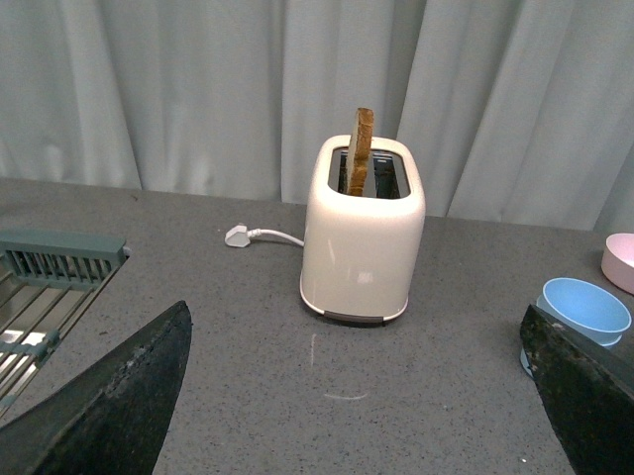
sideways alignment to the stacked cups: 285 millimetres to the right.
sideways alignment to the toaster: 38 millimetres to the right.
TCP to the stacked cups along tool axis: 255 millimetres.
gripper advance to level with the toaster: 277 millimetres.
